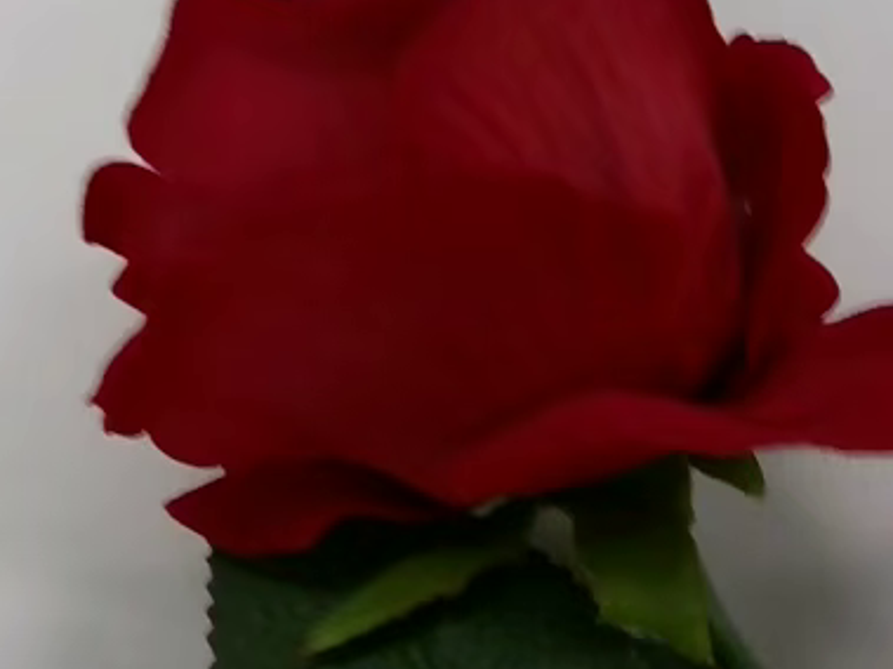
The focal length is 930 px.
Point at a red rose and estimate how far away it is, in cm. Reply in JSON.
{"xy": [462, 217], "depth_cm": 7.8}
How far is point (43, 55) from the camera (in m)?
0.154
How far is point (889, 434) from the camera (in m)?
0.073
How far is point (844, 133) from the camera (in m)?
0.155
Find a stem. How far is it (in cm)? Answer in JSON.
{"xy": [733, 653], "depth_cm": 11.7}
